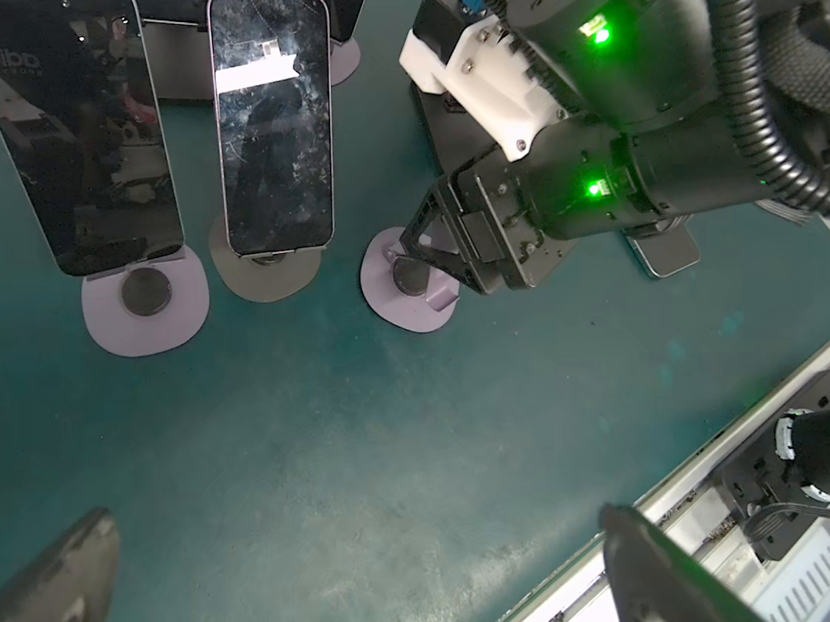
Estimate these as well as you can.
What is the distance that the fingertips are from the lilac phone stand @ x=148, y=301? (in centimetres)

29.6 cm

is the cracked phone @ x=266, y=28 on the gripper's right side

no

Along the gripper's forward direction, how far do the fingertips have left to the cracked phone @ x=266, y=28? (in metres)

0.253 m

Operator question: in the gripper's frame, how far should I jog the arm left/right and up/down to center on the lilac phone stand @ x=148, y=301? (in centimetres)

14.4 cm to the left / 9.5 cm down

